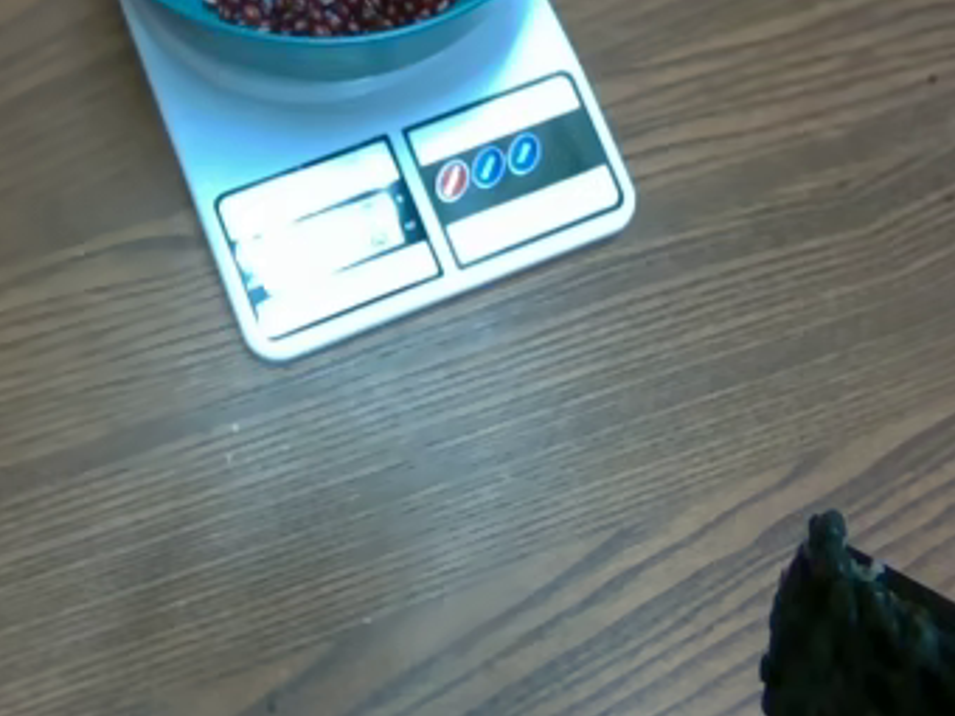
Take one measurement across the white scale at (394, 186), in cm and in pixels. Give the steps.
Real size ≈ 15.1 cm
Edge pixels: (186, 175), (566, 37)
Apparent size = √((566 − 186)² + (175 − 37)²) = 404 px
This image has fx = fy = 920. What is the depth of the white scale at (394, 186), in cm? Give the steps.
Depth = focal length × real size ÷ apparent size = 920 × 15.1 ÷ 404 = 34.4 cm
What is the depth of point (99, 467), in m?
0.321
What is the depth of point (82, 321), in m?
0.334
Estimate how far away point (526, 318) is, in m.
0.338
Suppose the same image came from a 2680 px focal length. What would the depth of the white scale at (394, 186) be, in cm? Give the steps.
Depth = focal length × real size ÷ apparent size = 2680 × 15.1 ÷ 404 = 100.2 cm
